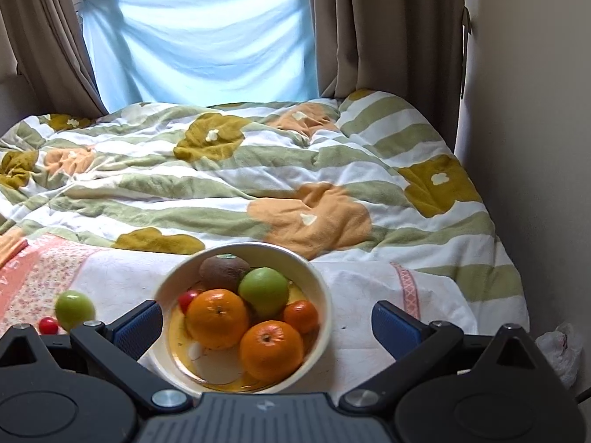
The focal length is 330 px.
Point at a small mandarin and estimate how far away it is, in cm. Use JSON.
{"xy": [301, 315], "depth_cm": 31.0}
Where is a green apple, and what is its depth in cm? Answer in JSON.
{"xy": [264, 290], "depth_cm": 32.3}
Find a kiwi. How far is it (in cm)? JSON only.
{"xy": [223, 272], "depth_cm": 35.4}
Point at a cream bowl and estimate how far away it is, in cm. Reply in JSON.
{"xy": [320, 294], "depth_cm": 33.4}
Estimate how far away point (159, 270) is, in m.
0.427
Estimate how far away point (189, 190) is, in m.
0.869
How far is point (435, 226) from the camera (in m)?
0.656
